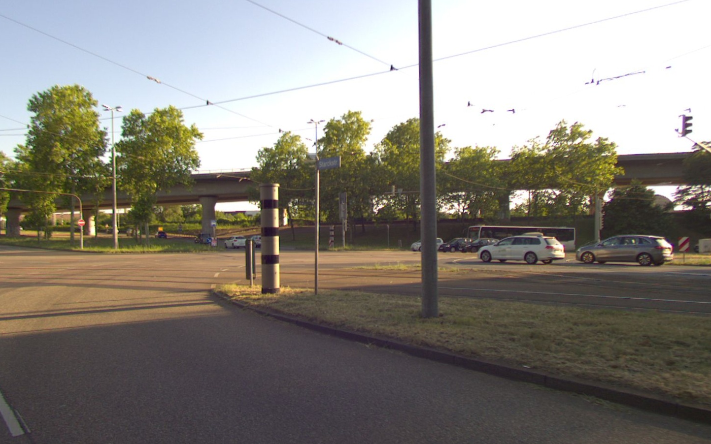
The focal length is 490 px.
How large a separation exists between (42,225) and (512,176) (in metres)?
68.6

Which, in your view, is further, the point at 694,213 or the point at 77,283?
the point at 694,213

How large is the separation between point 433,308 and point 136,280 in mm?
11370

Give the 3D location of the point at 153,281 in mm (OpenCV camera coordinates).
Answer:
(-6155, 1770, 14490)

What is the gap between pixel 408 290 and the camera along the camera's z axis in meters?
11.6

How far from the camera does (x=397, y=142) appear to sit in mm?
78516

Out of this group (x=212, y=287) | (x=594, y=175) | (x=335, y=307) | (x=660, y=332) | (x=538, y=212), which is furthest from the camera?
(x=538, y=212)

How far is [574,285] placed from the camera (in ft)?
38.4

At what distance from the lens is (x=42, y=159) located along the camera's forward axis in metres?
49.8

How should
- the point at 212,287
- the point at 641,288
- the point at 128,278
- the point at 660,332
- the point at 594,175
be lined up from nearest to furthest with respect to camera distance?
1. the point at 660,332
2. the point at 641,288
3. the point at 212,287
4. the point at 128,278
5. the point at 594,175

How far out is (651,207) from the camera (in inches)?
2959

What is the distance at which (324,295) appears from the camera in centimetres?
927

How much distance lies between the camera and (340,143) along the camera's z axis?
66.9 meters

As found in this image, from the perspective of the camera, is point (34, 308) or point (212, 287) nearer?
point (34, 308)

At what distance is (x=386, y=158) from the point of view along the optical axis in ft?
219

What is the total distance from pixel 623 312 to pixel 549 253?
18122mm

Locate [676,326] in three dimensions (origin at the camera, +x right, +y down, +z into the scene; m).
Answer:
(4.00, 1.27, 6.48)

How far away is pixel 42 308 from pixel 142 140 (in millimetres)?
51039

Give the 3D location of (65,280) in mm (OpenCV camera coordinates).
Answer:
(-9473, 1850, 15278)

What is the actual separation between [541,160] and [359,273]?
64611 mm

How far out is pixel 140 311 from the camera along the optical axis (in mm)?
8877

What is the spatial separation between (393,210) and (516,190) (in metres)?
24.0

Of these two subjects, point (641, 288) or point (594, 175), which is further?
point (594, 175)
